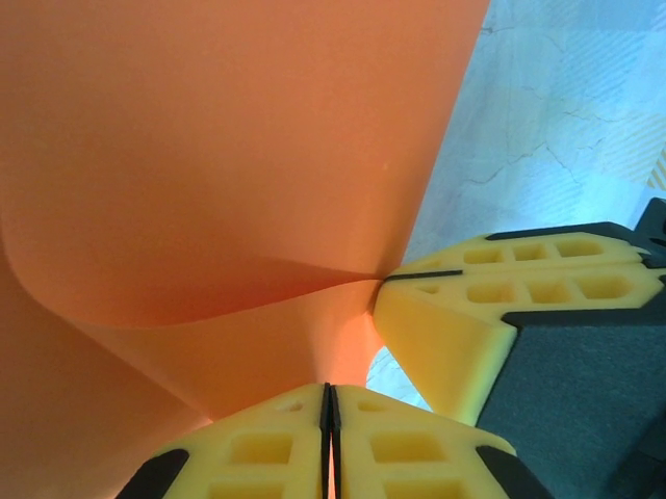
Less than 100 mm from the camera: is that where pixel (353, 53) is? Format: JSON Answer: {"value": true}
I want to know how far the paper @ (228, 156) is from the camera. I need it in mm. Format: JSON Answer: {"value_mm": 68}
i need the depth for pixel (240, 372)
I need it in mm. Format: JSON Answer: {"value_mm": 88}
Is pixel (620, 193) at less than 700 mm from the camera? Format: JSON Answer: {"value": true}
